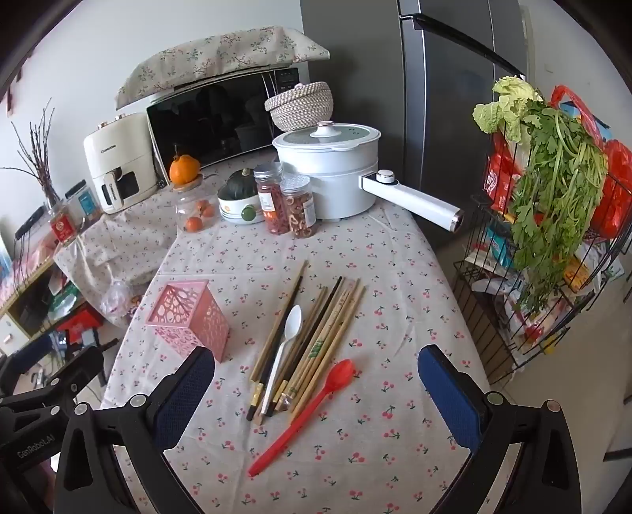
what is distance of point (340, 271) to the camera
16.4 inches.
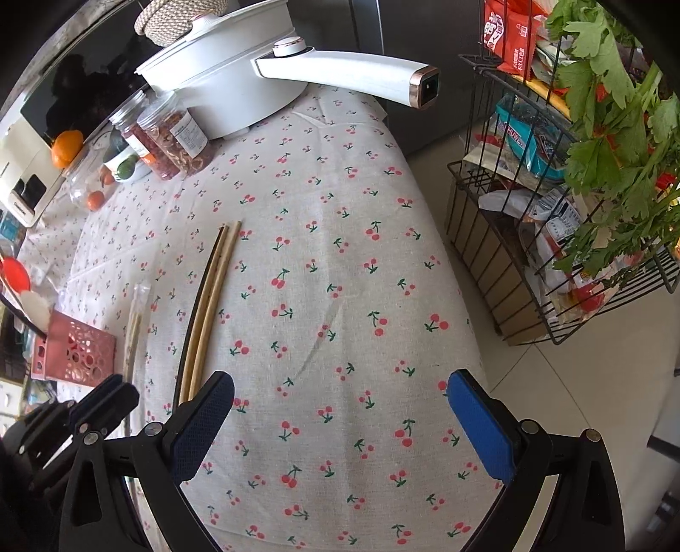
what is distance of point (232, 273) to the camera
8.6 inches.
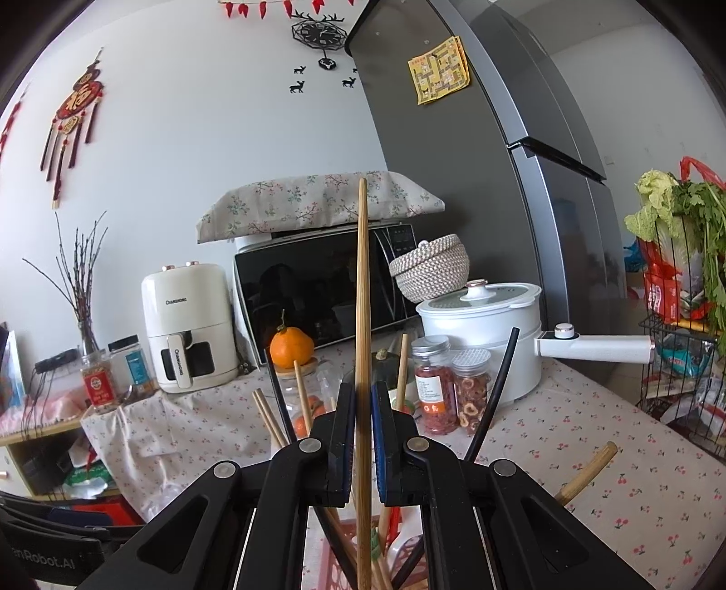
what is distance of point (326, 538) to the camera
5.7 inches.
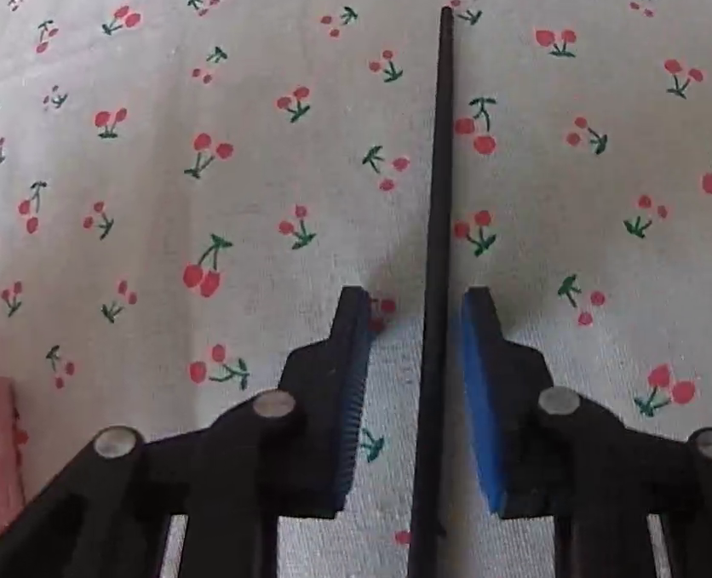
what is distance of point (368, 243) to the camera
5.3 inches.
